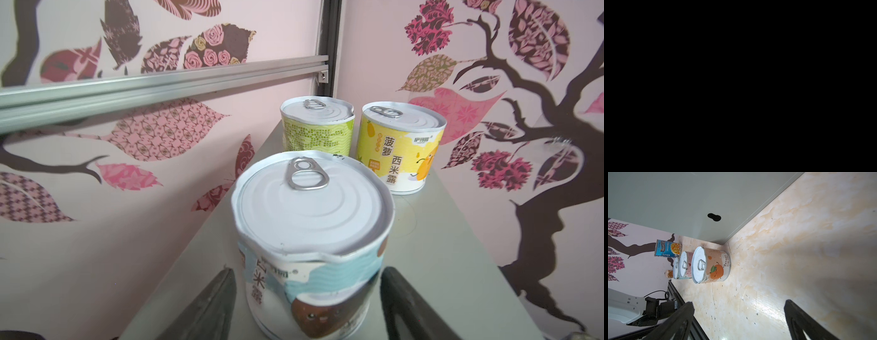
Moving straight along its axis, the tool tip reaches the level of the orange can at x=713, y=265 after 96 mm.
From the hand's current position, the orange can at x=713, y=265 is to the left.
